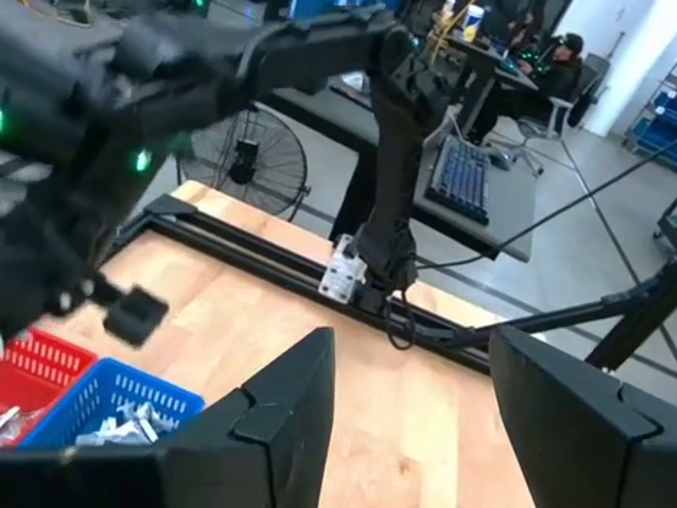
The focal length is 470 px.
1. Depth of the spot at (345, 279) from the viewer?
75.0 centimetres.
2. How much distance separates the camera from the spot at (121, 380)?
47.8 centimetres.
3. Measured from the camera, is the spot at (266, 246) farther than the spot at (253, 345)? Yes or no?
Yes.
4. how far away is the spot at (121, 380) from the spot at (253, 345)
18.0 centimetres.
